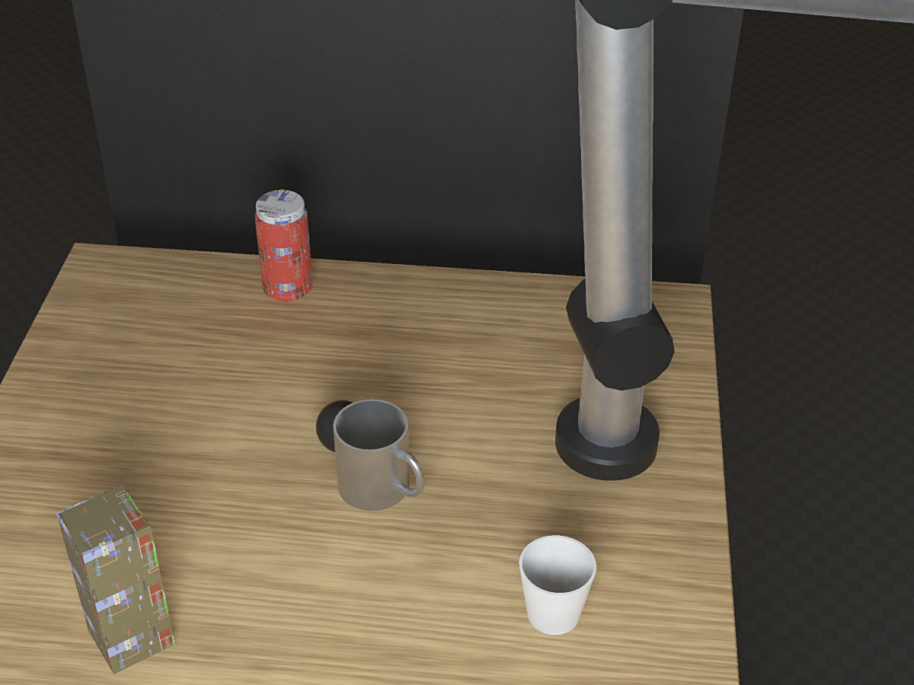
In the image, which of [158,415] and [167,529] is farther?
[158,415]

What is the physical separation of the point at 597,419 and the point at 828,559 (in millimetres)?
958

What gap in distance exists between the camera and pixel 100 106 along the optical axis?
6.863 ft

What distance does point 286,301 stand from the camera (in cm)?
192.1

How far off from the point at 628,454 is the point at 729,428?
41.58 inches

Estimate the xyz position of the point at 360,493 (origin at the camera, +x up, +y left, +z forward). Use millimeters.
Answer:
(-180, 115, 1607)

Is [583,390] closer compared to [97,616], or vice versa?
[97,616]

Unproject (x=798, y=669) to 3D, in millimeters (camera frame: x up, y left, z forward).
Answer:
(-539, -563, 2226)

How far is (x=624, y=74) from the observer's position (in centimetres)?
131.6

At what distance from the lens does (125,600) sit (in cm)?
138.8

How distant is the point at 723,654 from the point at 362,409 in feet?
1.657

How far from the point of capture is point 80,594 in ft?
4.704

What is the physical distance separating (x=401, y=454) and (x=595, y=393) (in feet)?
0.797

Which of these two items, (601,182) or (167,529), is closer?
(601,182)

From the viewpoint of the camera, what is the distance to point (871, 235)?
3151mm

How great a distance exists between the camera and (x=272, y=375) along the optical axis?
180.7cm

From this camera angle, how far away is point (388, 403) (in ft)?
5.314
